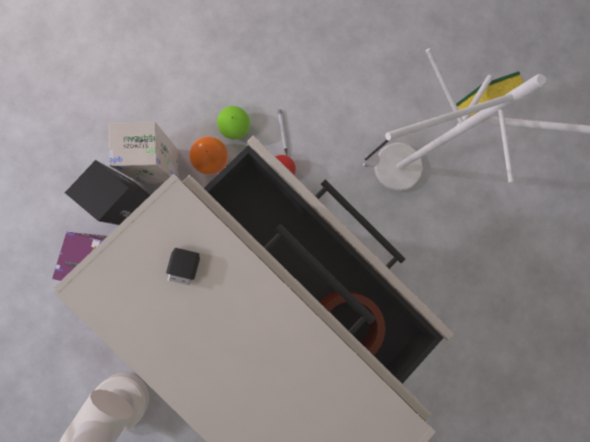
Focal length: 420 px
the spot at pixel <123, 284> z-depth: 444 mm
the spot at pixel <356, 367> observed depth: 458 mm
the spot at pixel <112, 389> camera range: 810 mm
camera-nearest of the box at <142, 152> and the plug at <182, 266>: The plug
